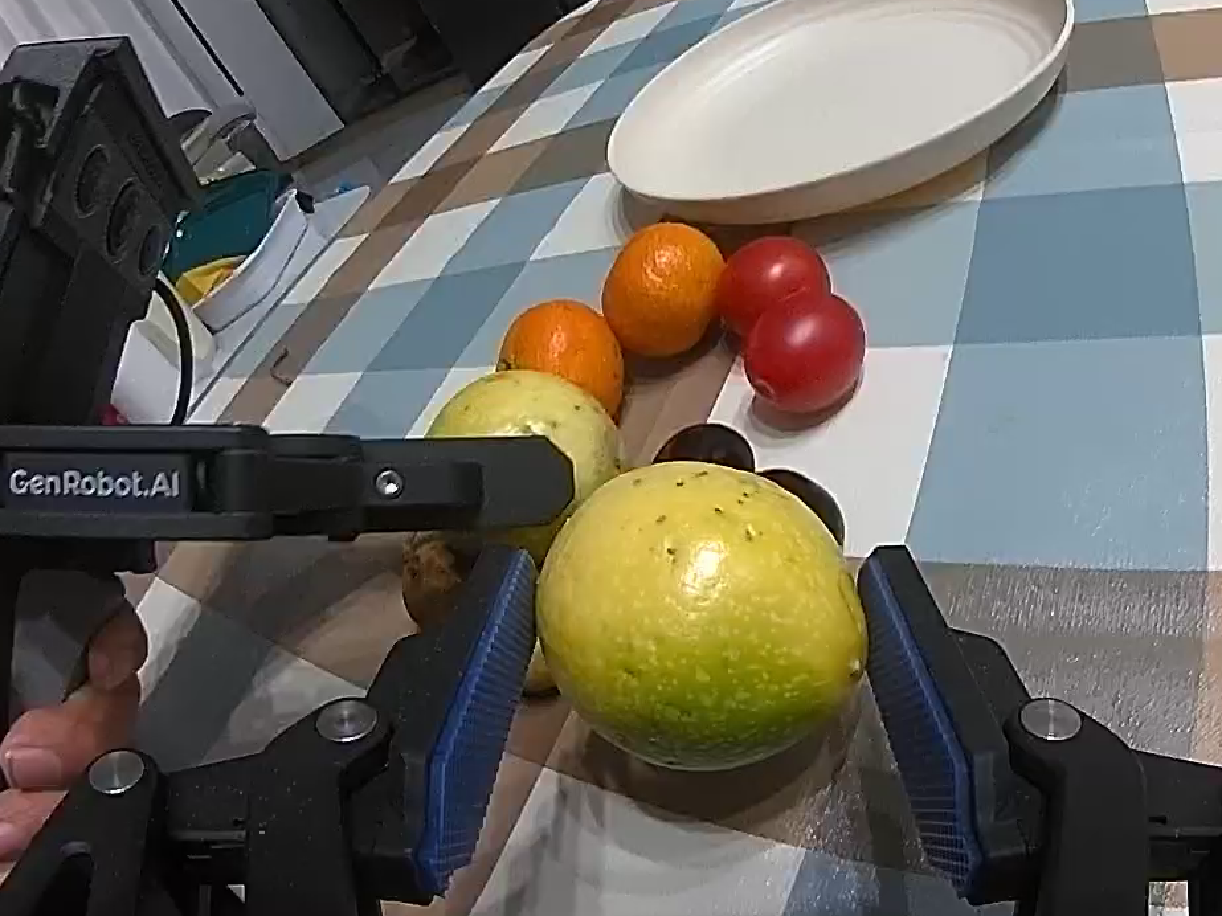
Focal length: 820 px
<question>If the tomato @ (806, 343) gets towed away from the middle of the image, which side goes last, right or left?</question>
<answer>Left.</answer>
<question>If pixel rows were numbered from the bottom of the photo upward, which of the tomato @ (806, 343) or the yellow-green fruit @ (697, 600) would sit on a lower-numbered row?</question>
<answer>The yellow-green fruit.</answer>
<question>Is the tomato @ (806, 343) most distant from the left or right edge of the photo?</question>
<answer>Left.</answer>
